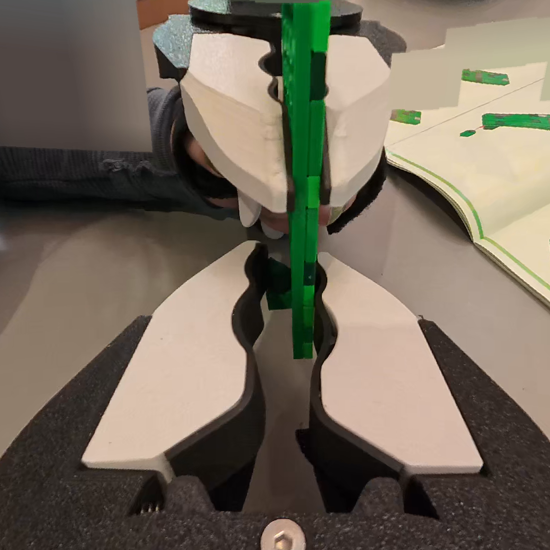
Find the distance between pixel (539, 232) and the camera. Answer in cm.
Pixel (539, 232) sits about 19 cm away.
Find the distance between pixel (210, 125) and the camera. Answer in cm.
Pixel (210, 125) sits about 10 cm away.
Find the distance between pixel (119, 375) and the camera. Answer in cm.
Pixel (119, 375) sits about 8 cm away.
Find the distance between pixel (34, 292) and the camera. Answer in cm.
Pixel (34, 292) sits about 24 cm away.
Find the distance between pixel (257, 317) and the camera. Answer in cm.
Pixel (257, 317) sits about 10 cm away.
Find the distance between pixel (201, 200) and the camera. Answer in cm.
Pixel (201, 200) sits about 24 cm away.
